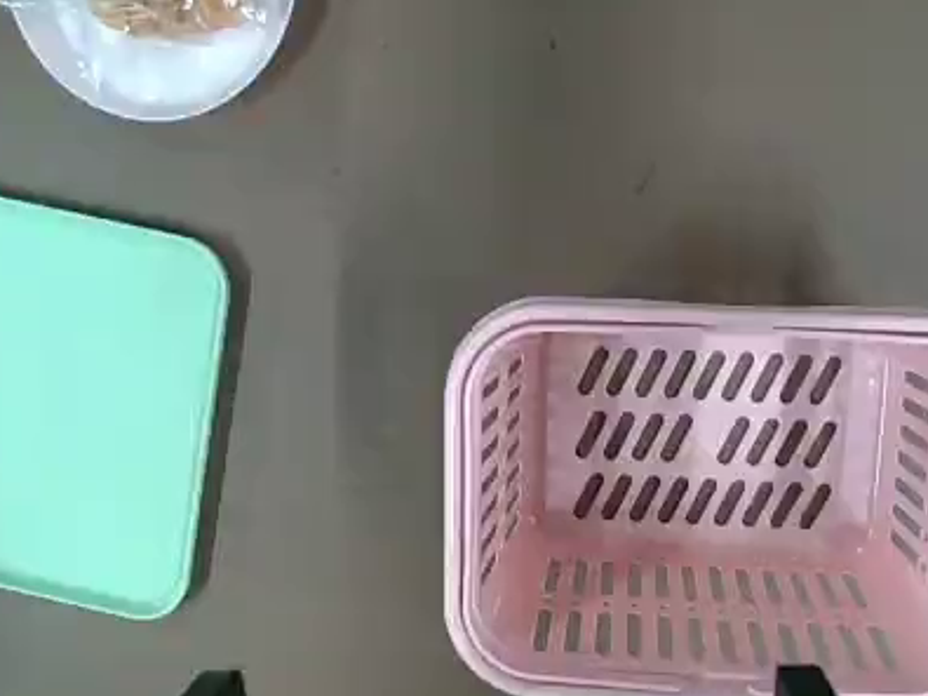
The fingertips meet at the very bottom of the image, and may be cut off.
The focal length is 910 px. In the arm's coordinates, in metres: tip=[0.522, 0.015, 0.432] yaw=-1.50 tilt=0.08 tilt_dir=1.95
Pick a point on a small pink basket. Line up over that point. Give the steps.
Small pink basket: at (703, 497)
Spot straight below the gripper: (608, 346)
Error right in the image ≈ 0.061 m
Error up in the image ≈ -0.099 m
Image right, in the arm's axes = (cos(yaw), sin(yaw)) = (cos(-1.50), sin(-1.50)) = (0.071, -0.997)
Image up, in the arm's axes = (-sin(yaw), cos(yaw)) = (0.997, 0.071)
Move = error right · image right + error up · image up = 0.061 · (0.071, -0.997) + (-0.099) · (0.997, 0.071) = (-0.094, -0.068) m
New position = tip + move = (0.522, 0.015) + (-0.094, -0.068) = (0.428, -0.053) m
Distance to move = √((-0.094)² + (-0.068)²) = 0.116 m
Lined up to begin with (within 0.02 m)? 0.116 ≥ 0.02, so no
